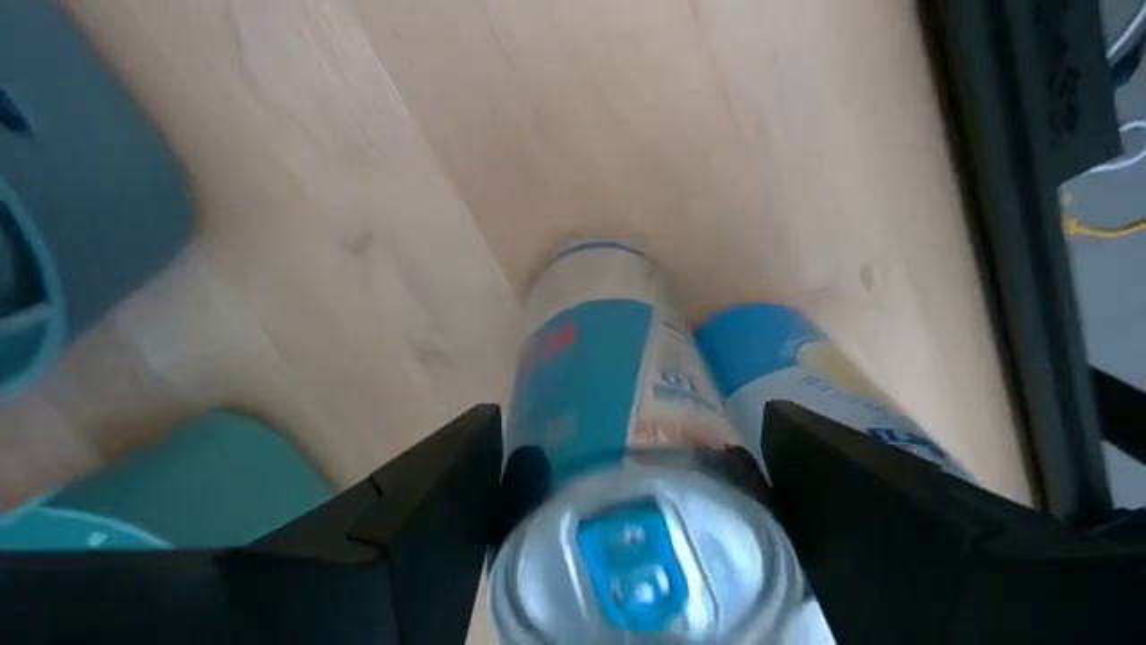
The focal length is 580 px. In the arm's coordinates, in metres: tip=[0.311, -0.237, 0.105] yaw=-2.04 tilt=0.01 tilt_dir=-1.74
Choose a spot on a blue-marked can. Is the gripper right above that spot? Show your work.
Blue-marked can: at (616, 447)
Going straight down, the gripper lands at: (631, 425)
Gap right in the picture ≈ -0.005 m
Gap up in the picture ≈ 0.007 m (measured in the arm's xy plane; from this camera angle, the point appears below the landing spot)
Picture right, in the arm's axes = (cos(yaw), sin(yaw)) = (cos(-2.04), sin(-2.04)) = (-0.452, -0.892)
Picture up, in the arm's axes = (-sin(yaw), cos(yaw)) = (0.892, -0.452)
Move = gap right * picture right + gap up * picture up = -0.005 * (-0.452, -0.892) + 0.007 * (0.892, -0.452) = (0.009, 0.001) m
Goal = tip + move = (0.311, -0.237) + (0.009, 0.001) = (0.320, -0.236) m
Distance to move = sqrt(0.009^2 + 0.001^2) = 0.009 m
Lined up (within 0.02 m)? 0.009 < 0.02, so yes
